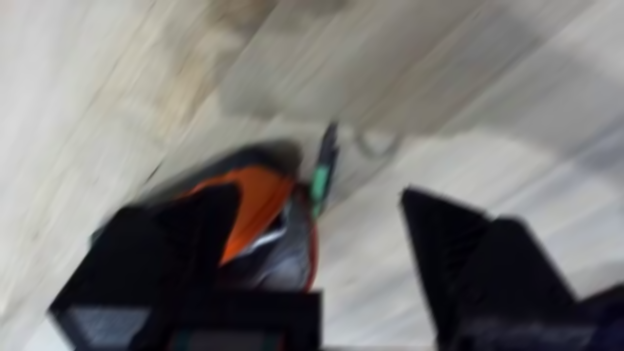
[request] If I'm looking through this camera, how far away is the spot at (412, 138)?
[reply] 26.5 centimetres
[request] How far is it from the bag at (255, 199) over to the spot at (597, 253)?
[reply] 31.0 centimetres
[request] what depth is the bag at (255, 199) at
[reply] 23.2 centimetres
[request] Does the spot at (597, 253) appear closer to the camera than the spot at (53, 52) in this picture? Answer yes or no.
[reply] no
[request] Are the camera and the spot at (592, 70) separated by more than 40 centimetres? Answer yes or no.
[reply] no
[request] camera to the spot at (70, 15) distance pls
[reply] 22.9 centimetres
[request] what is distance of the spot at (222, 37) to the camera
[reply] 23.1 centimetres
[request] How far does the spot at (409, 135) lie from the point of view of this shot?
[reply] 26.3 centimetres
